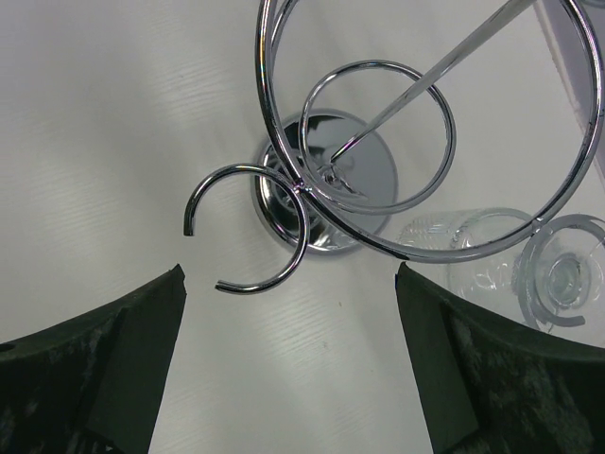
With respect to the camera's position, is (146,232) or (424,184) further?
(424,184)

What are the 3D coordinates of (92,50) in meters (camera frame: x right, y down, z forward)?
(-0.198, -0.166, 0.341)

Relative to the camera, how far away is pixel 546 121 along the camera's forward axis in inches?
16.86

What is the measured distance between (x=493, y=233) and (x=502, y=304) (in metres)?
0.079

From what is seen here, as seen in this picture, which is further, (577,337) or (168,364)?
(577,337)

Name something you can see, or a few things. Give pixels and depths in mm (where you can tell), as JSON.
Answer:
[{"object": "clear wine glass", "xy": [528, 270]}, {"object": "open loop hook", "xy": [248, 227], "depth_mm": 359}]

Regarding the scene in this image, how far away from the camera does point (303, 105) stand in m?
0.374

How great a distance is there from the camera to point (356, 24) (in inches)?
15.39

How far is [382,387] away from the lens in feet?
1.235

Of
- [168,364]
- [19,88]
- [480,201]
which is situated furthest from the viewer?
[480,201]

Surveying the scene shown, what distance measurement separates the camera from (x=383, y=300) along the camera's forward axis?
0.381 metres

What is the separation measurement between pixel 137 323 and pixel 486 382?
0.092 metres

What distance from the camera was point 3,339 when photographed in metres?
0.316

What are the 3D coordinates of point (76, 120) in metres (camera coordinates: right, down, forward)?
(-0.209, -0.099, 0.336)

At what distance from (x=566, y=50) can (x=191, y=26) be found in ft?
1.407

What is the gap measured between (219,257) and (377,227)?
0.159 meters

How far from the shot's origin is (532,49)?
16.90 inches

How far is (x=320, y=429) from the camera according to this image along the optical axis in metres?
0.363
